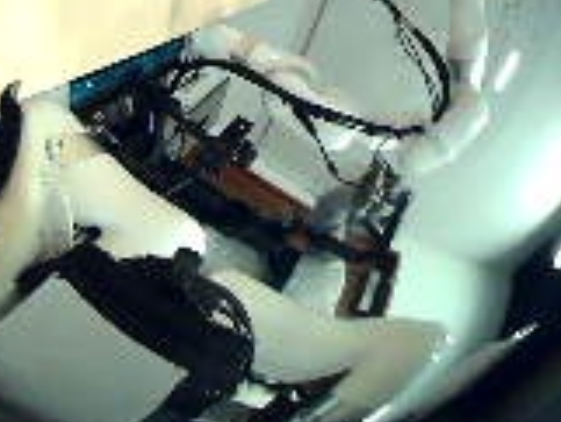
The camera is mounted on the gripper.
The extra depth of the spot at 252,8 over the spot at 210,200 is 22 cm.
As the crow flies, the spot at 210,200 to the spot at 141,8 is 68 cm.
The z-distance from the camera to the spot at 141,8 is 27 cm.
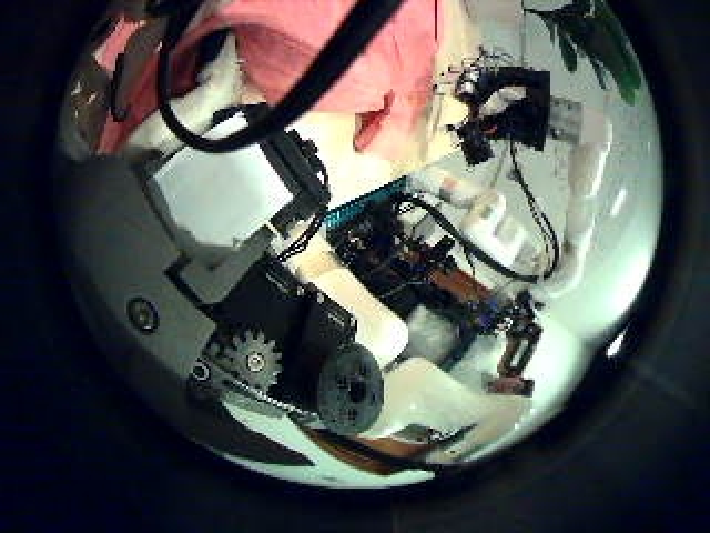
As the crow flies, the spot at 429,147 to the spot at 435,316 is 69 cm.
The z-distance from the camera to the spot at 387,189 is 54 cm.
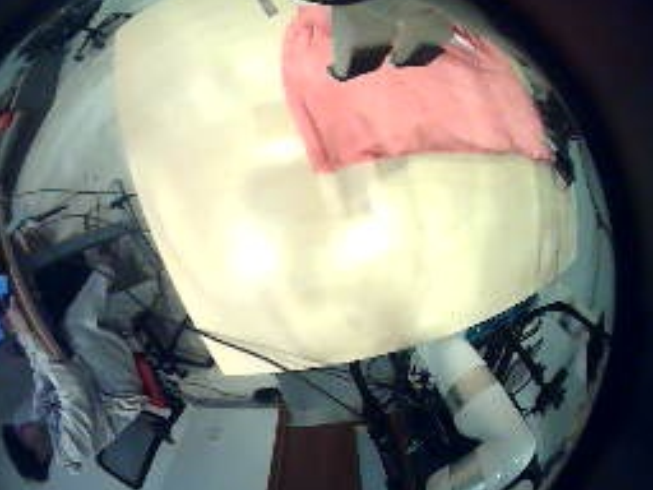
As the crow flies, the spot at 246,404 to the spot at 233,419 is 18 cm.
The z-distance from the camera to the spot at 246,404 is 118 cm.
